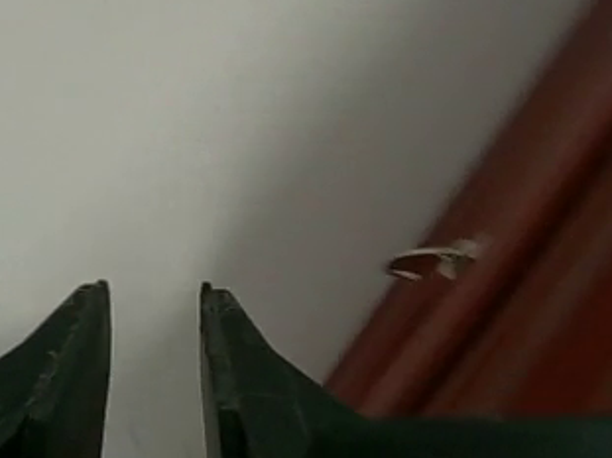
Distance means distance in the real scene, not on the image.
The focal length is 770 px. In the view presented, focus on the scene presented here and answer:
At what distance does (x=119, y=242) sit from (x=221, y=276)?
39mm

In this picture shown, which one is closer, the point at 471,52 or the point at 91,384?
the point at 91,384

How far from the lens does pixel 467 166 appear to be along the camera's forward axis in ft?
1.039

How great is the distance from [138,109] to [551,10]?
0.180 meters

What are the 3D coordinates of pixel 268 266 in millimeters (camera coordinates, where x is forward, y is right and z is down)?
(289, -15, 14)

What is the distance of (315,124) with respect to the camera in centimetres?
30.2

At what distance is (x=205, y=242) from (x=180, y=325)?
0.032 m

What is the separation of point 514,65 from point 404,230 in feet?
0.282

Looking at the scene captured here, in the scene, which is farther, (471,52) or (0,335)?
(471,52)

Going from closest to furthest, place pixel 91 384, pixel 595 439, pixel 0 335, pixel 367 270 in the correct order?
1. pixel 595 439
2. pixel 91 384
3. pixel 0 335
4. pixel 367 270

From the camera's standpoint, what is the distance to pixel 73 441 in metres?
0.108

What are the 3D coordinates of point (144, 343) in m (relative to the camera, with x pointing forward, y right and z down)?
(0.271, -0.058, 0.041)

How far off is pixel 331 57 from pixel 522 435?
281 millimetres

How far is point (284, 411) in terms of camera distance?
0.284 ft

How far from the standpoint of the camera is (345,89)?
0.307 m

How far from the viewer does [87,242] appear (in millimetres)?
270

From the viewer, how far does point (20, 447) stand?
2.97 inches

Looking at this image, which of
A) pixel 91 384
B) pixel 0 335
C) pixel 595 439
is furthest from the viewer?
pixel 0 335

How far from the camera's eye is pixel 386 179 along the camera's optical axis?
30.7 centimetres

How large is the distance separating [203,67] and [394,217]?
0.306ft

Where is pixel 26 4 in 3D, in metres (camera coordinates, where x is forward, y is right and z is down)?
(0.275, -0.104, -0.084)

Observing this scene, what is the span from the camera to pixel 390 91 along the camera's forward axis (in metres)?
0.313

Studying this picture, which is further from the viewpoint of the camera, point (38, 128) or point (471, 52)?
point (471, 52)
